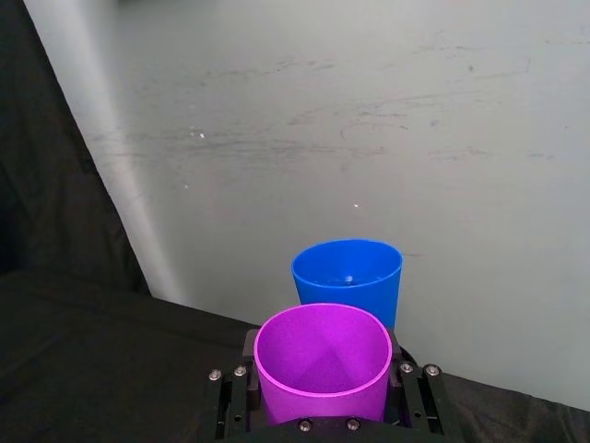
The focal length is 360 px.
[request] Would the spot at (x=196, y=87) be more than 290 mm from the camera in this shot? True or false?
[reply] true
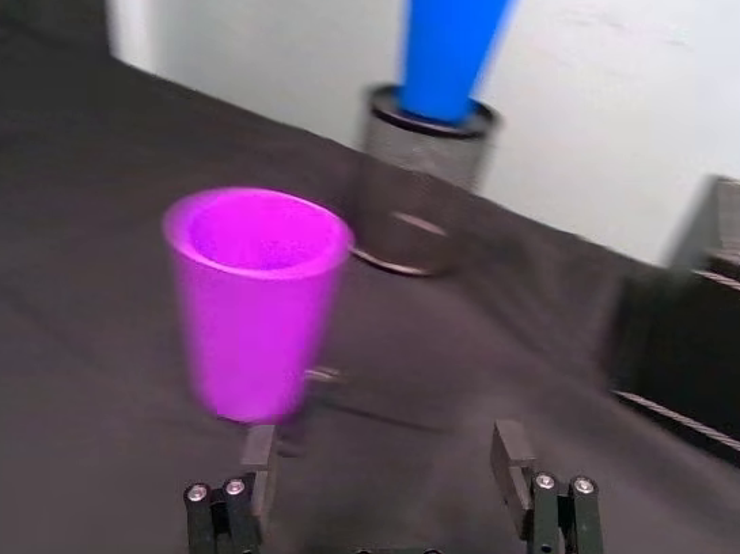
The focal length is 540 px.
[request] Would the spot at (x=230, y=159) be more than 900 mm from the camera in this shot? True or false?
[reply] false
